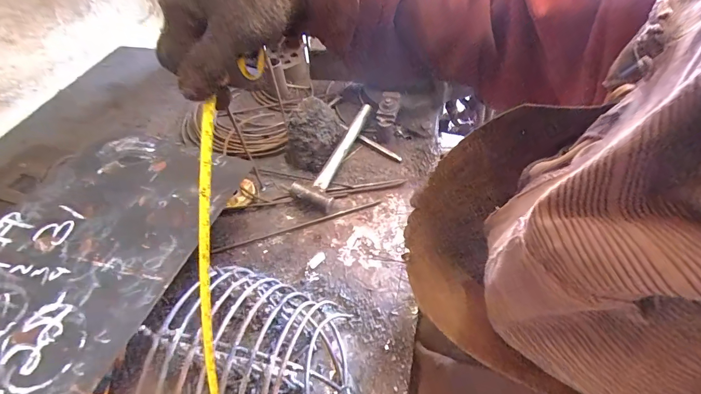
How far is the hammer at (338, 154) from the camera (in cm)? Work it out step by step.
Opposite edges: (371, 107), (292, 195)
True span across the view ≈ 22.1 cm
Span in pixels = √((371 - 292)² + (195 - 107)²) = 118 px
Focal length ≈ 350 px
Distance from the camera = focal length · true span / span in pixels = 350 · 22.1 / 118 = 65.6 cm
